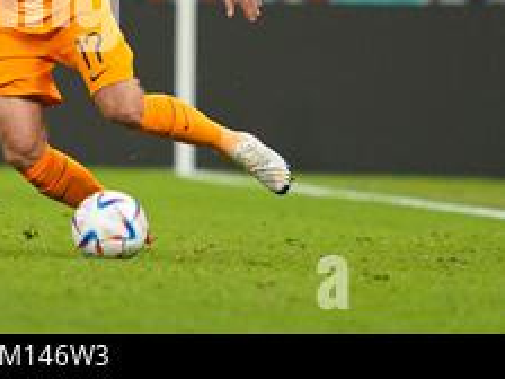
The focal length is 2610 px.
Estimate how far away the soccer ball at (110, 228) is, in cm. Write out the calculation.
Edge pixels: (71, 224), (149, 224)
Physical size ≈ 34.5 cm
Size in pixels = 149 - 71 = 78 px
Depth = focal length × physical size / size in pixels = 2610 × 34.5 / 78 = 1154.4 cm
